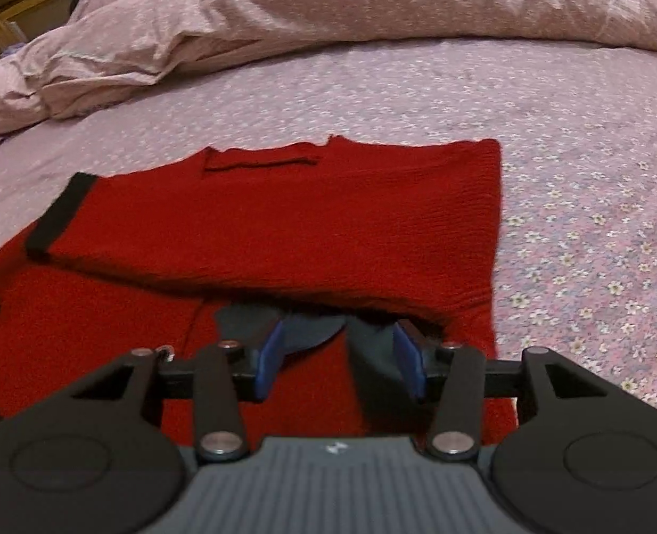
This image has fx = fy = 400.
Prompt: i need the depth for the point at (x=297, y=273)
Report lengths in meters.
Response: 0.237

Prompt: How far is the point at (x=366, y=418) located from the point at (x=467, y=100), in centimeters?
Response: 36.5

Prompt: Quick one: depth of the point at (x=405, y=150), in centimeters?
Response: 32.6

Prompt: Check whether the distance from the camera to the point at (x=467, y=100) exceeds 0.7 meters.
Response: no

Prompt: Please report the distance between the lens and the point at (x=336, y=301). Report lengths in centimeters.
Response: 22.8

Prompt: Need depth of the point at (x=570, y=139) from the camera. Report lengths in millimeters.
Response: 321

